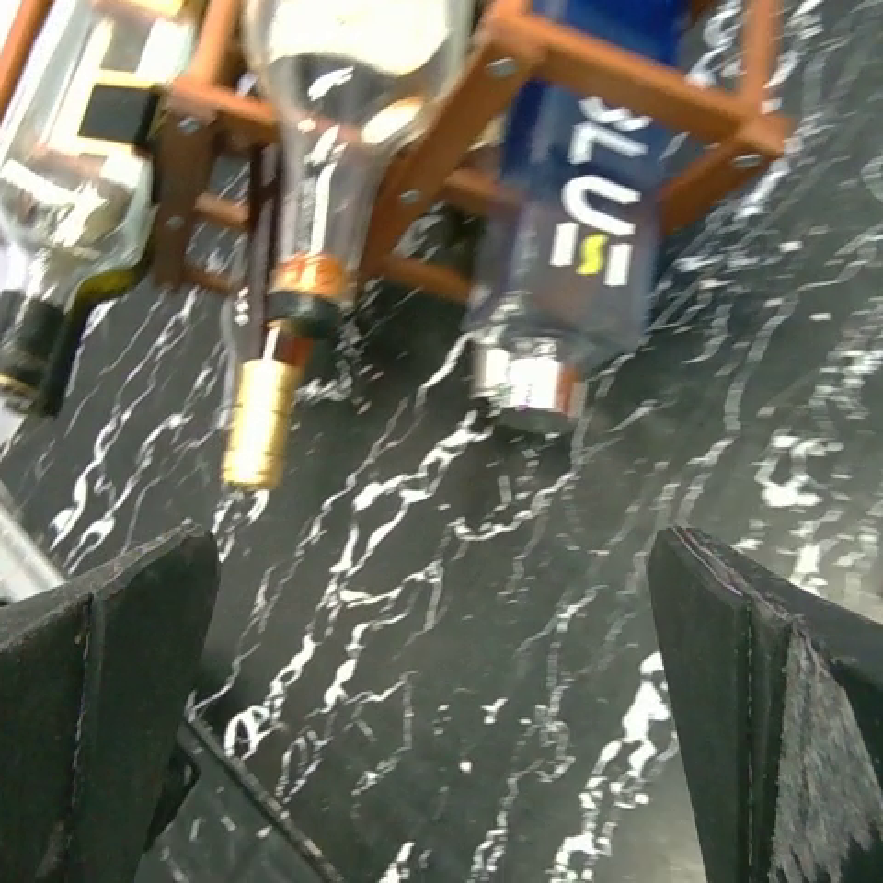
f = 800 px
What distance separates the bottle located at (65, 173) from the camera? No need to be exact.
37cm
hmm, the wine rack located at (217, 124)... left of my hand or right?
Left
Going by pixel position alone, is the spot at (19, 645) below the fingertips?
Yes
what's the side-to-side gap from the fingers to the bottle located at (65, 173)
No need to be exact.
18cm left
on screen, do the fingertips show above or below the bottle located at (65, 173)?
Below
